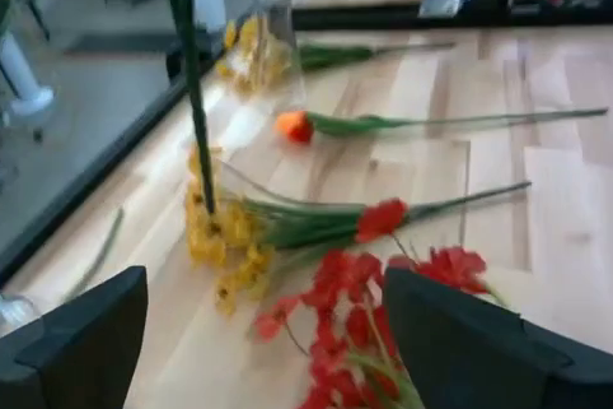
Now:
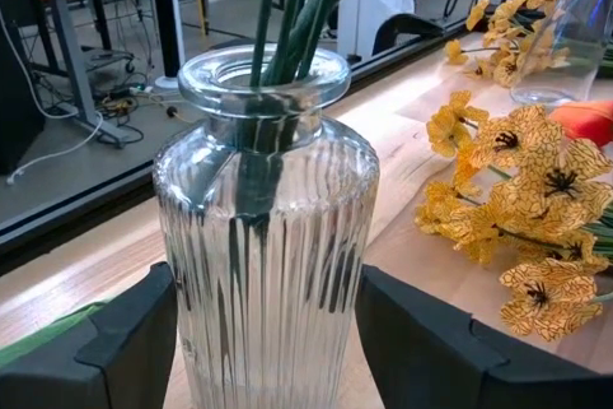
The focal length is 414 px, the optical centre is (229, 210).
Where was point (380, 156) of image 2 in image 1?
[167, 193]
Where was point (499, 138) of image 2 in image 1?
[194, 197]
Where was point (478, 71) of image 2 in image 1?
[242, 83]
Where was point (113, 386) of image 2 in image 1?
on the gripper
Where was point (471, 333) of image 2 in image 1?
on the gripper
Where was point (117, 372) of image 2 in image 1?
on the gripper
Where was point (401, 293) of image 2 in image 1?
on the gripper
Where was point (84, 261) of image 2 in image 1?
out of view
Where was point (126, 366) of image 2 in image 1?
on the gripper
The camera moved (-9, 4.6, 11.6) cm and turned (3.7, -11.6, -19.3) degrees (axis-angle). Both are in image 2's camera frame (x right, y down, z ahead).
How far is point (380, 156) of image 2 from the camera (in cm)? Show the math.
In image 1: (167, 193)
Lens distortion: small
With the camera's turn undone = (167, 193) rotated by (-3.7, 11.6, 19.3) degrees = (254, 214)
Disparity in x = 254 − 380 = -126 px
Pixels from centre = 254 − 229 = 25 px
Depth = (focal length × move right − pixels from centre × move ahead) / disparity = (414 × (-9) − 25 × 11.6) / (-126) = (-3726 − 290) / (-126) = -4016 / (-126) = 31.9 cm
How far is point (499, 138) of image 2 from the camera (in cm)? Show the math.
In image 1: (194, 197)
Lens distortion: small
With the camera's turn undone = (194, 197) rotated by (-3.7, 11.6, 19.3) degrees = (278, 227)
Disparity in x = 278 − 499 = -221 px
Pixels from centre = 278 − 229 = 49 px
Depth = (focal length × move right − pixels from centre × move ahead) / disparity = (414 × (-9) − 49 × 11.6) / (-221) = (-3726 − 568.4) / (-221) = -4294.4 / (-221) = 19.4 cm
